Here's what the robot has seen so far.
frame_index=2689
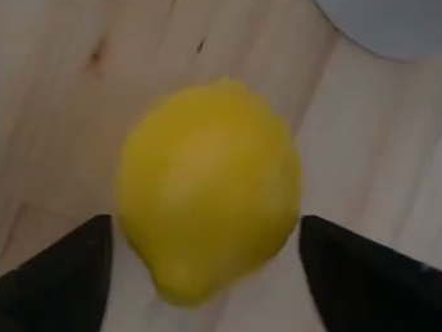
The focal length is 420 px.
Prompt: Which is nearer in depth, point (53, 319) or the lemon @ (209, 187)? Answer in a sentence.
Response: Of point (53, 319) and the lemon @ (209, 187), the lower depth value goes to point (53, 319).

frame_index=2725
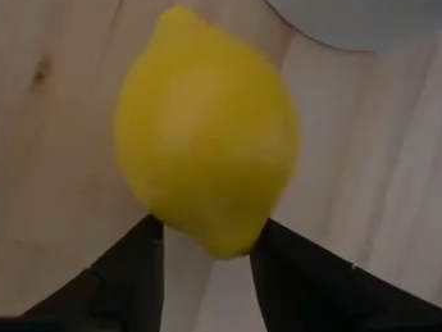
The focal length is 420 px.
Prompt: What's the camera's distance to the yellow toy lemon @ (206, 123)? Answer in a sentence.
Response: From the look of it, the yellow toy lemon @ (206, 123) is 94mm from the camera.

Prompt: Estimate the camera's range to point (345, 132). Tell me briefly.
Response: Point (345, 132) is at a depth of 144mm.

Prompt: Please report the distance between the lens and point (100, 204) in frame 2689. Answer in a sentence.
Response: Seen from the camera, point (100, 204) in frame 2689 lies at a depth of 111mm.

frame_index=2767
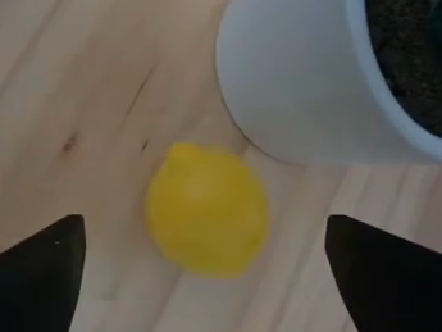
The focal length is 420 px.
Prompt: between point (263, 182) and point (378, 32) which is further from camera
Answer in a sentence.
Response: Of point (263, 182) and point (378, 32), the more distant from the viewpoint is point (263, 182).

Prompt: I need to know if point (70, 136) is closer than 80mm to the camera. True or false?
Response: false

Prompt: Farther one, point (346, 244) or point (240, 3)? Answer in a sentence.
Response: Between point (346, 244) and point (240, 3), the one lying at greater depth is point (240, 3).

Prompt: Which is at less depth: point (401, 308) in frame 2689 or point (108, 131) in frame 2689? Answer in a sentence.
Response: The nearer to the camera, of point (401, 308) in frame 2689 and point (108, 131) in frame 2689, is point (401, 308) in frame 2689.

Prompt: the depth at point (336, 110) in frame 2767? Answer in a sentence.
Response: The distance from the camera to point (336, 110) in frame 2767 is 138mm.

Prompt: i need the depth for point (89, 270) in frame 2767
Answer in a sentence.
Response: From the look of it, point (89, 270) in frame 2767 is 151mm from the camera.

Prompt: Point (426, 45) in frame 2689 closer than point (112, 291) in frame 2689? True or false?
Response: false

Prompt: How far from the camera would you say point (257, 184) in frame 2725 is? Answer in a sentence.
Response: From the look of it, point (257, 184) in frame 2725 is 97mm from the camera.

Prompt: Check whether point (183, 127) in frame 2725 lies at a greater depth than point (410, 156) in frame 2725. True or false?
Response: false

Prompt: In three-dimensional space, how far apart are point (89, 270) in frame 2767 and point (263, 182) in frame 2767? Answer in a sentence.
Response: The estimated distance from point (263, 182) in frame 2767 to point (89, 270) in frame 2767 is 85mm.

